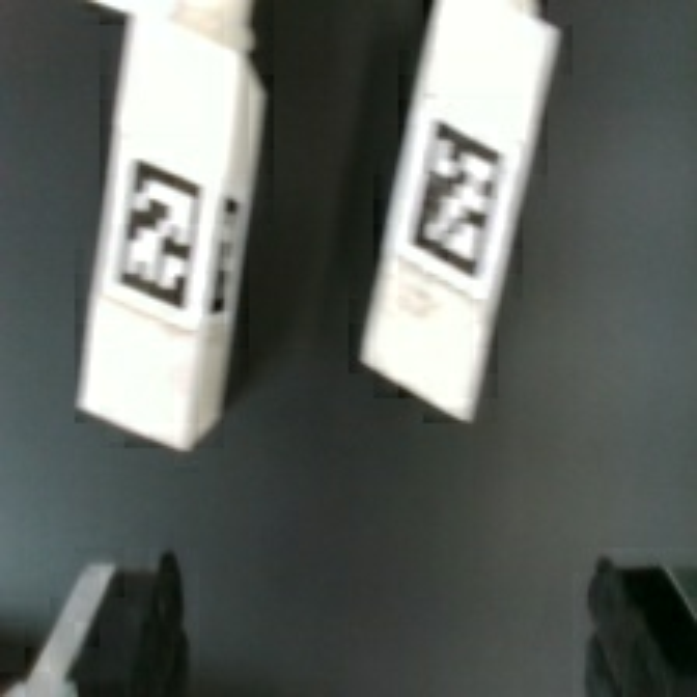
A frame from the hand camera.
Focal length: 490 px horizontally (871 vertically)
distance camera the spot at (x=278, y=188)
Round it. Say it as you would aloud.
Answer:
Six inches
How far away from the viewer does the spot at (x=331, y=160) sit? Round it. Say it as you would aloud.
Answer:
Six inches
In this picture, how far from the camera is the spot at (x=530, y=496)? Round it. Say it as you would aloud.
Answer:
Seven inches
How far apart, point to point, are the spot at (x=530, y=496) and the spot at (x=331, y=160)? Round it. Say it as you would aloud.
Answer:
Four inches
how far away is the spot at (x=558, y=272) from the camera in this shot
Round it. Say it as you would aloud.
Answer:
Six inches
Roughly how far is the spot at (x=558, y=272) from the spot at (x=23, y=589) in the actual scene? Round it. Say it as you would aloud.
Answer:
Eight inches
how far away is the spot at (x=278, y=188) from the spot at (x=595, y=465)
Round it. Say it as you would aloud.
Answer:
Five inches
